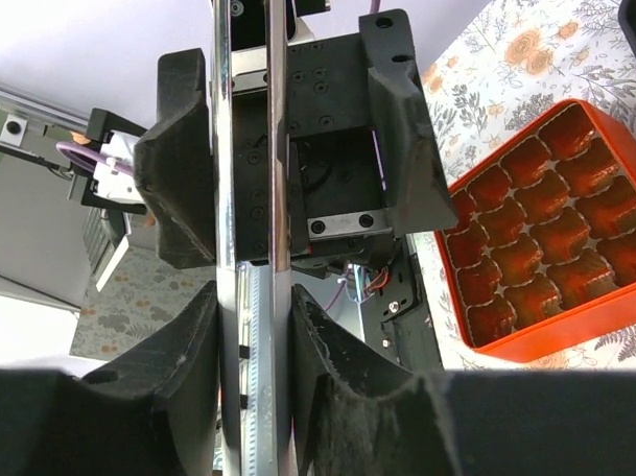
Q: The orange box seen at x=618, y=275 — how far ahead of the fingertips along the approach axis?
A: 11.0 cm
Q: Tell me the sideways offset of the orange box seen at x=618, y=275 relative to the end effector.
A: Right by 27.4 cm
